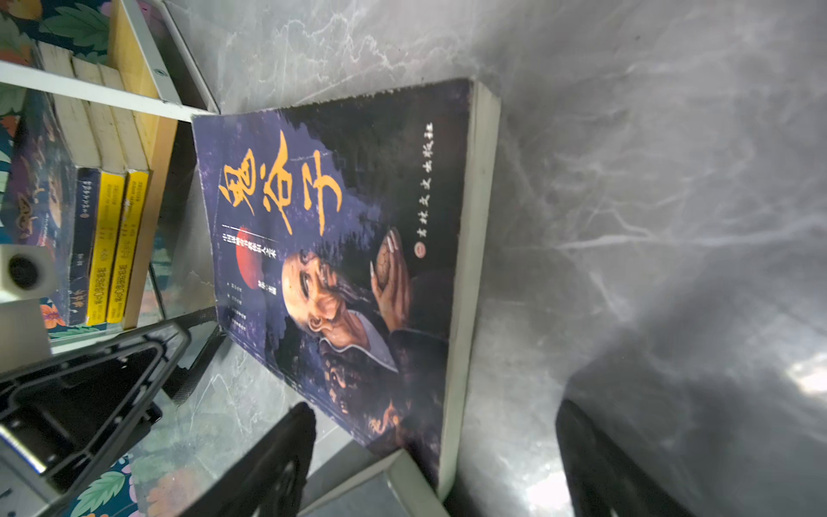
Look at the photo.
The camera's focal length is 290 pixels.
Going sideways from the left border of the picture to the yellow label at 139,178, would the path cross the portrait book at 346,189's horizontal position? no
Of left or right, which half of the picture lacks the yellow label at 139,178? right
